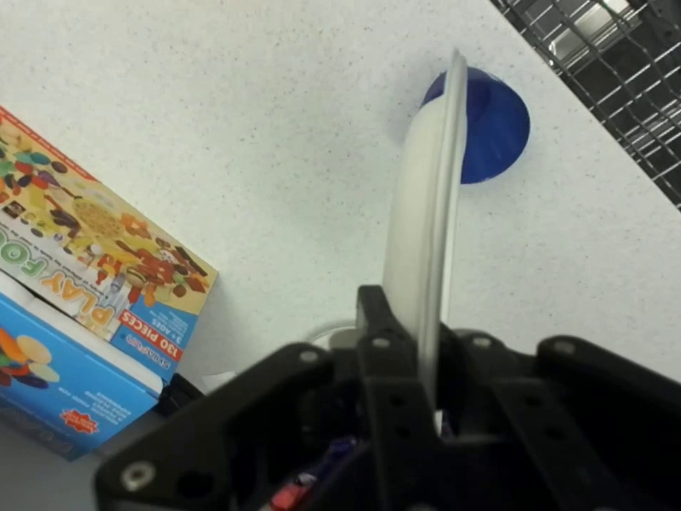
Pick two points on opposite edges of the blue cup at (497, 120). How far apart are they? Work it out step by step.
Actual size: about 6.8 cm
Opposite edges: (494, 176), (500, 81)
Apparent size = sqrt((500 - 494)^2 + (176 - 81)^2) = 95 px
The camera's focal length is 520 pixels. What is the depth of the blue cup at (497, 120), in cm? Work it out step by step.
Distance from the camera = focal length * actual size / apparent size = 520 * 6.8 / 95 = 37.2 cm
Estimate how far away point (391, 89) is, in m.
0.436
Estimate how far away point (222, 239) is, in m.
0.559
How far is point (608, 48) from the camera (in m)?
0.655
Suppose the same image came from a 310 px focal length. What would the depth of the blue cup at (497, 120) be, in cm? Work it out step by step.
Distance from the camera = focal length * actual size / apparent size = 310 * 6.8 / 95 = 22.2 cm
